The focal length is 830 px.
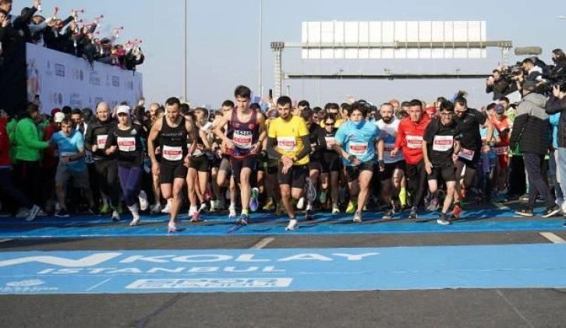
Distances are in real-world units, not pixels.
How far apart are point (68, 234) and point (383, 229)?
4.63 meters

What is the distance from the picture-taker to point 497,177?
1772 cm

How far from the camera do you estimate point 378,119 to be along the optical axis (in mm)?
15469

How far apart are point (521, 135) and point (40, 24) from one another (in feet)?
32.8

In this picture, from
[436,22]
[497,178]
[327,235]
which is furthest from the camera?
[436,22]

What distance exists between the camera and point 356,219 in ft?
42.8

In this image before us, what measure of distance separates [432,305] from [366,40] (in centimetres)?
4000

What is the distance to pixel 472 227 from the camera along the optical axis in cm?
1228

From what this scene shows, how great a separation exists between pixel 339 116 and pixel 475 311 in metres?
9.51

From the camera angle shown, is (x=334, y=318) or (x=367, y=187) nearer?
(x=334, y=318)

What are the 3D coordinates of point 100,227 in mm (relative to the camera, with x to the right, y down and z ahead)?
(-2865, 994, 13141)

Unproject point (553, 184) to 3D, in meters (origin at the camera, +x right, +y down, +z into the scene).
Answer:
(4.45, 0.33, 13.70)

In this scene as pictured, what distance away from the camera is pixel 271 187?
14898 mm

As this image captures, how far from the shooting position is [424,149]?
503 inches

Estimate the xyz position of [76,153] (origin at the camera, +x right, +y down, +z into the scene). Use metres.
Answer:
(-3.63, -0.18, 14.70)

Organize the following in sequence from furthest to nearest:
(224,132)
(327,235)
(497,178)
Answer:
(497,178)
(224,132)
(327,235)

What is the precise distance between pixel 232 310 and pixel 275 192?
856 cm

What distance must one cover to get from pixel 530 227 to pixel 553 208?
4.46 feet

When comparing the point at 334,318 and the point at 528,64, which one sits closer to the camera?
the point at 334,318

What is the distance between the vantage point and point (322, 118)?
1535 cm

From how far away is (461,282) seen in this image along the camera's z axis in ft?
24.3

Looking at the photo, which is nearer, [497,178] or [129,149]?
[129,149]

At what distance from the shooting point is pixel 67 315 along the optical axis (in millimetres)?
6297
